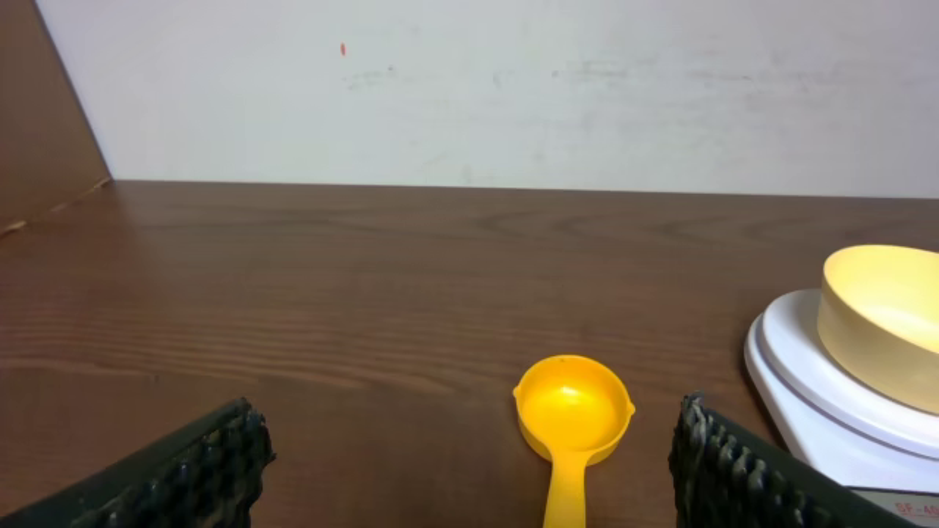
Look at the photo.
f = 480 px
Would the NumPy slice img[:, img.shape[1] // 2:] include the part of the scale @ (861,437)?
yes
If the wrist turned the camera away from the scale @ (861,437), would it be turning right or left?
left
